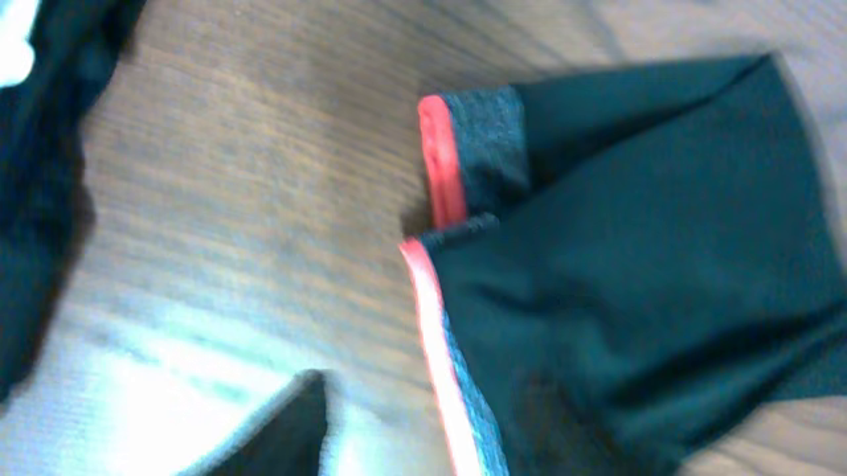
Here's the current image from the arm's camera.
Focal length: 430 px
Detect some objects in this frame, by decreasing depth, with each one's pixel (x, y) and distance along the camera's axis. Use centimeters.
- dark green cloth: [665, 267], 24.9 cm
- black cloth: [77, 44], 15.1 cm

